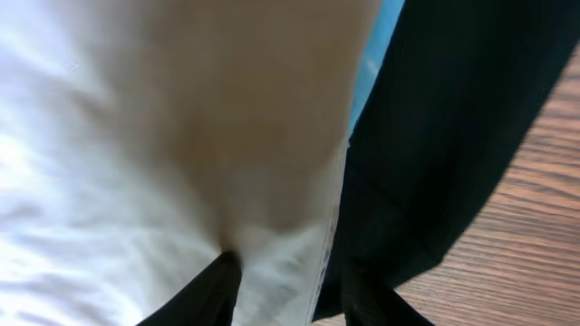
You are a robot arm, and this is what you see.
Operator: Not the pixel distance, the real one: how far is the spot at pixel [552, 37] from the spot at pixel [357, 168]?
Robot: 6.3 centimetres
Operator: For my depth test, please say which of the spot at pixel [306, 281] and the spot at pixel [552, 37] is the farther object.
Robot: The spot at pixel [306, 281]
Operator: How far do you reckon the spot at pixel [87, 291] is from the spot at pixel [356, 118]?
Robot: 10.9 centimetres
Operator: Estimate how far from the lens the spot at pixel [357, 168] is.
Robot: 10.1 centimetres
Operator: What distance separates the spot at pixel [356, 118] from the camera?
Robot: 9.2 centimetres
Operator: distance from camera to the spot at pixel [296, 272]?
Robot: 10.3 centimetres
